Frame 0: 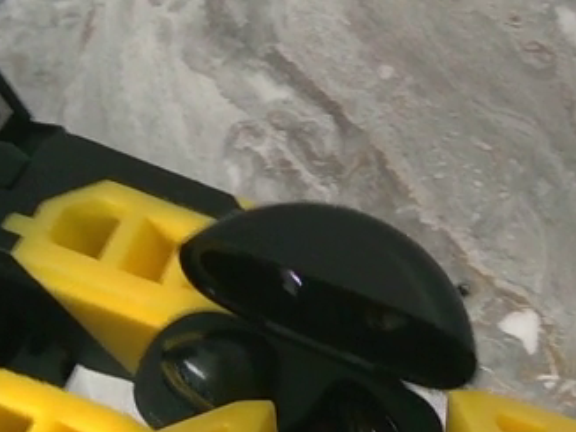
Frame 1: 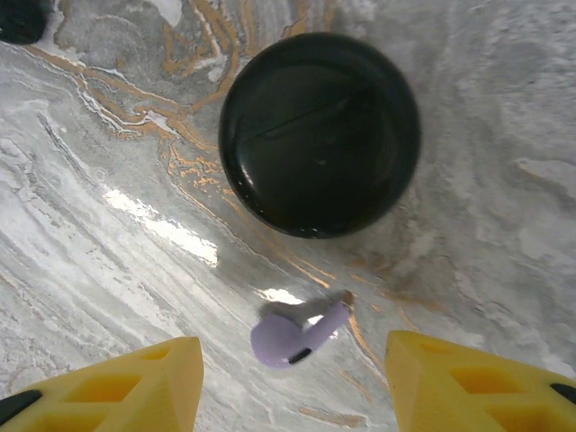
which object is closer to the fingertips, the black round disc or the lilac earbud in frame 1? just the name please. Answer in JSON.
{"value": "lilac earbud"}

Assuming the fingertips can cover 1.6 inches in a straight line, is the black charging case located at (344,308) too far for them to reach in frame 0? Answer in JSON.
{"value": false}

